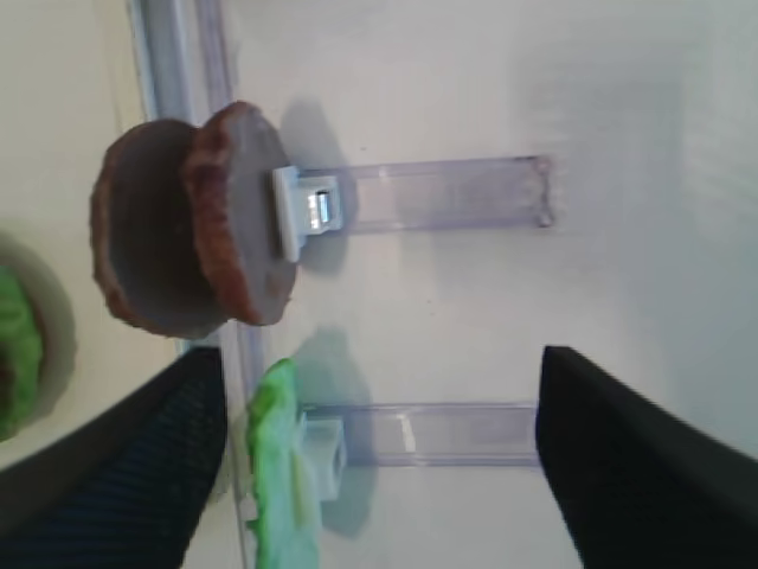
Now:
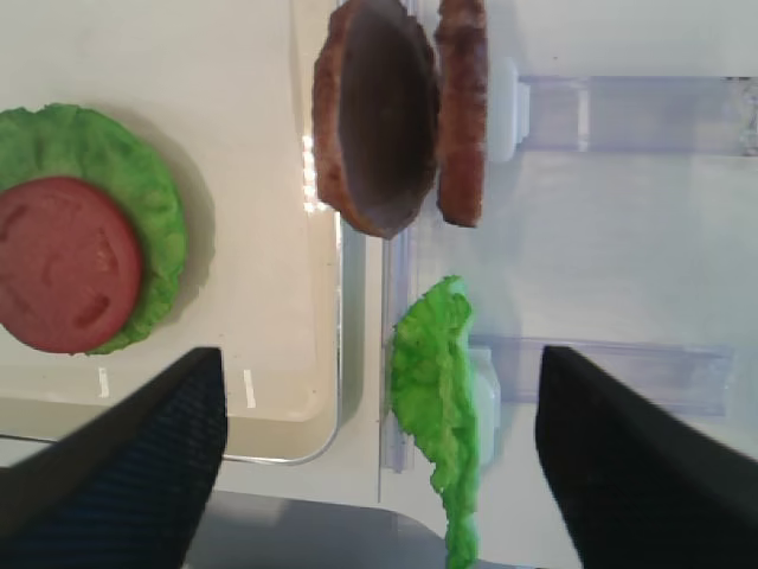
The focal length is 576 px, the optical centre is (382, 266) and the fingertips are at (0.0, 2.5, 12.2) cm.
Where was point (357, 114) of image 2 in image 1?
[134, 239]
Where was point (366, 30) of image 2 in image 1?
[139, 161]
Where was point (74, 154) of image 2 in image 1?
out of view
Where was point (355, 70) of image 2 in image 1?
[129, 200]
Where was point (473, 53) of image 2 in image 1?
[210, 190]
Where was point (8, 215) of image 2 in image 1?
out of view
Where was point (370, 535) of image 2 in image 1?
out of view
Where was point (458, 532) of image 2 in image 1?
out of view
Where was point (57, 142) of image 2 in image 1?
out of view
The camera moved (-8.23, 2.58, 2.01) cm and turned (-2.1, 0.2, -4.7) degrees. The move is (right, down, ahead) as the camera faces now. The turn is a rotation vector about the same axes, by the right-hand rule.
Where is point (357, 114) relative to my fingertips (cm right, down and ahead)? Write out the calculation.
In image 1: (134, 239)
Lens distortion: small
Corrected for the turn = (134, 239) rotated by (2.1, -0.2, 4.7) degrees = (135, 197)
Disparity in x = 135 - 357 = -222 px
Pixels from centre = 135 - 382 = -247 px
Depth = (focal length * move right - pixels from centre * move ahead) / disparity = (576 * (-8.23) - (-247) * 2.01) / (-222) = (-4740.48 - (-496.47)) / (-222) = -4244.01 / (-222) = 19.1 cm
Right of the camera = (x - centre x) * depth / focal length = (357 - 382) * 19.1 / 576 = -0.8 cm
Down from the camera = (y - centre y) * depth / focal length = (114 - 266) * 19.1 / 576 = -5.0 cm
From the fingertips = (right, down, depth) - fingertips = (-0.8, -5.0, 19.1) - (0.0, 2.5, 12.2) = (-0.8, -7.5, 6.9) cm
Between the fingers? no
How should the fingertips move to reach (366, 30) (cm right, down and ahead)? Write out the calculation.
In image 1: (139, 161)
Lens distortion: small
Corrected for the turn = (139, 161) rotated by (2.1, -0.2, 4.7) degrees = (145, 119)
Disparity in x = 145 - 366 = -221 px
Pixels from centre = 145 - 382 = -237 px
Depth = (focal length * move right - pixels from centre * move ahead) / disparity = (576 * (-8.23) - (-237) * 2.01) / (-221) = (-4740.48 - (-476.37)) / (-221) = -4264.11 / (-221) = 19.3 cm
Right of the camera = (x - centre x) * depth / focal length = (366 - 382) * 19.3 / 576 = -0.5 cm
Down from the camera = (y - centre y) * depth / focal length = (30 - 266) * 19.3 / 576 = -7.9 cm
From the fingertips = (right, down, depth) - fingertips = (-0.5, -7.9, 19.3) - (0.0, 2.5, 12.2) = (-0.5, -10.4, 7.1) cm
Between the fingers? no
